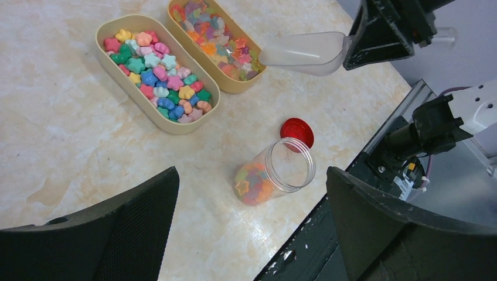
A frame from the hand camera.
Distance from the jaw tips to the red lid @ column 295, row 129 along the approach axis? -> 23.3 cm along the approach axis.
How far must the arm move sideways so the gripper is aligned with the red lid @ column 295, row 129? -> Roughly 7.8 cm right for the red lid @ column 295, row 129.
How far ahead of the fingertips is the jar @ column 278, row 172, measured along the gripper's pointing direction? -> 7.8 cm ahead.
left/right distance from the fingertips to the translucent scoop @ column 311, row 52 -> Just about 7.4 cm right.
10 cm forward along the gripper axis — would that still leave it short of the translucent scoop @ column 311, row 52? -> Yes
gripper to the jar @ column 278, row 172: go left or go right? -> Easy: right.
